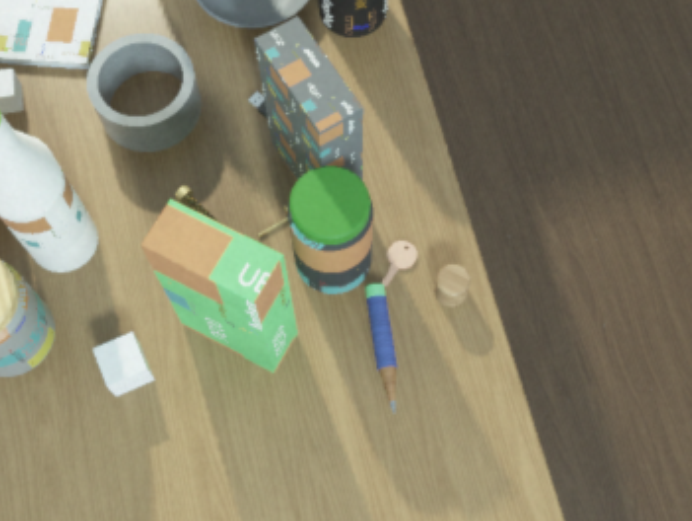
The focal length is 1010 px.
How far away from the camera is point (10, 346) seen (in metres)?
0.784

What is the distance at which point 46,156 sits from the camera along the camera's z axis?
0.755m

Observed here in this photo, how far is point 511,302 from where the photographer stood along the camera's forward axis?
66.39 inches

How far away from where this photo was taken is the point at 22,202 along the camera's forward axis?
0.749 m

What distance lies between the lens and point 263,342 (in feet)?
2.504

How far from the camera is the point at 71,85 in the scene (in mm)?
947

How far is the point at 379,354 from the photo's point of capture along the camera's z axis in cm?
83.4

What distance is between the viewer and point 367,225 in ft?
2.552

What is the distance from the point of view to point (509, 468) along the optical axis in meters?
0.814
